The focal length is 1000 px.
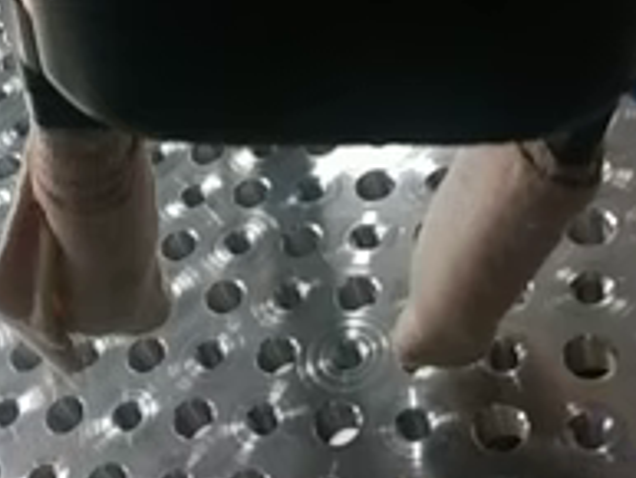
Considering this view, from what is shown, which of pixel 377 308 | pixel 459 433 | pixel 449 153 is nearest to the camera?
pixel 459 433

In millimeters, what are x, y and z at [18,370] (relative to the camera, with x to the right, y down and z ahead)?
(-64, 28, 209)

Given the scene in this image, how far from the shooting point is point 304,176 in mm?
223

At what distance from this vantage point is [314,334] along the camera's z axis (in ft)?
0.64

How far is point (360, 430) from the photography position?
0.18 meters

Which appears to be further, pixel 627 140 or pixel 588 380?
pixel 627 140

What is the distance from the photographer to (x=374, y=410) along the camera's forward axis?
0.18m

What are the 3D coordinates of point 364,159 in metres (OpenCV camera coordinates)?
(0.010, -0.017, 0.221)

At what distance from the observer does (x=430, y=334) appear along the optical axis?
15.5 cm

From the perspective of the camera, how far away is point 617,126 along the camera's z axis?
0.682ft

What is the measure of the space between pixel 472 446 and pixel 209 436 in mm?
49

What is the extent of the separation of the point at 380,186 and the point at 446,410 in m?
0.06

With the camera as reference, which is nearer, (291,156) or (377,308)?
(377,308)

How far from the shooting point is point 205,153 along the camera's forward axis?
0.24 meters

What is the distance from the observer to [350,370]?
18.8 centimetres

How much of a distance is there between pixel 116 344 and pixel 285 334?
1.45 inches

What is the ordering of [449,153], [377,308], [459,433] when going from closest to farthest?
[459,433] → [377,308] → [449,153]

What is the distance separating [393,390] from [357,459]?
1.5 centimetres

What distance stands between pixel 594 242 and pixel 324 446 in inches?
2.54

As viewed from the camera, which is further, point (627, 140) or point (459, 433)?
point (627, 140)

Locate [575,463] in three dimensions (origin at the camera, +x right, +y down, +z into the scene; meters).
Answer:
(0.041, 0.036, 0.166)

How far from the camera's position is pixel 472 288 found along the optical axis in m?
0.14

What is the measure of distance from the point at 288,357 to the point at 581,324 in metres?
0.06
